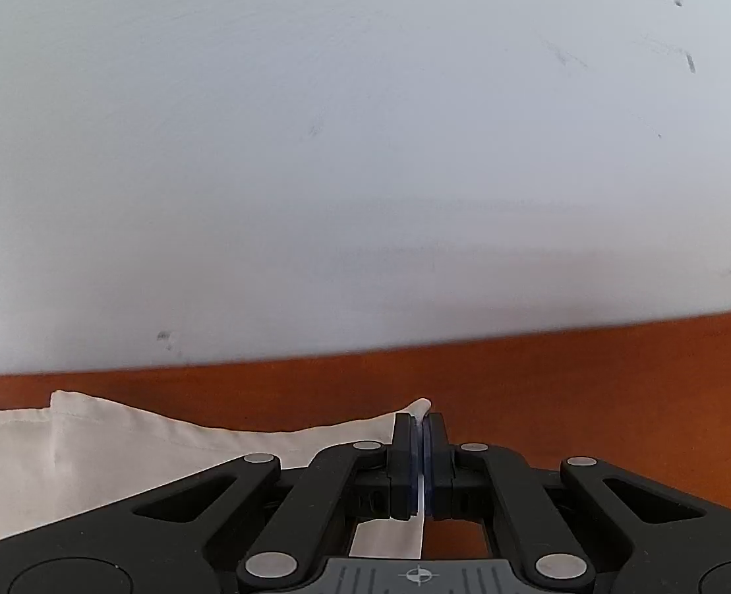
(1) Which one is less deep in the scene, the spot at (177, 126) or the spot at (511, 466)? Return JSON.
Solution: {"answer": "spot at (511, 466)"}
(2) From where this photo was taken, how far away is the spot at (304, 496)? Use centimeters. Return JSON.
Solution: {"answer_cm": 7.5}
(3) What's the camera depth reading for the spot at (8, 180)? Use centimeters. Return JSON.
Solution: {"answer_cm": 14.0}
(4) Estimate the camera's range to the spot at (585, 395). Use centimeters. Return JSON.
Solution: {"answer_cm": 18.8}
